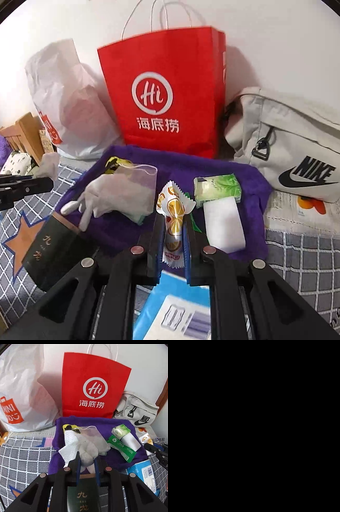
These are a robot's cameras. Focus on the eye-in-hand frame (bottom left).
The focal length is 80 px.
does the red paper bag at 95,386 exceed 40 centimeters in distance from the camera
Nope.
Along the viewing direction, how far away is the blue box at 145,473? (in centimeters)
It's about 16 centimeters away.
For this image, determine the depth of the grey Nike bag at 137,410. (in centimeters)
Close to 32 centimeters.
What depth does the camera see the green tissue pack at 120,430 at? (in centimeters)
Close to 30 centimeters.
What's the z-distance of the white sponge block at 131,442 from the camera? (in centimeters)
Roughly 27 centimeters from the viewpoint.
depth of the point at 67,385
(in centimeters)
It's roughly 23 centimeters from the lens.
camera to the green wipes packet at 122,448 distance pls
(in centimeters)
Estimated at 25 centimeters.
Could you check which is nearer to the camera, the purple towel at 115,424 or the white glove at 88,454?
The white glove.
